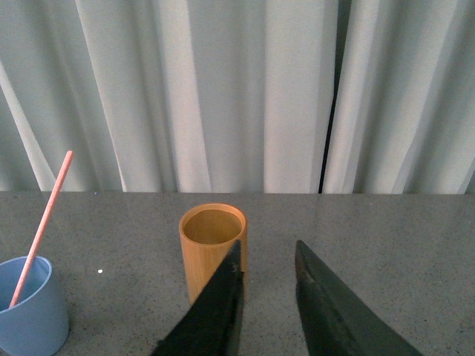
Query: In its own camera frame, must the tool tip rise or drop to point straight at the blue cup at (35, 325)?
Result: Down
Query: How far does the pinkish chopstick at (68, 159) lie from the point of view of this shot?
Result: 30.4 cm
Query: How far is the blue cup at (35, 325) in front of your fingers, counting only the gripper's forward direction?
Result: 11.2 cm
Query: State whether the blue cup at (35, 325) appears left or right of the gripper.
Result: Left
Query: Whether the pinkish chopstick at (68, 159) is to the gripper's right. Write 1 for yes and 0 for no.
Result: 0
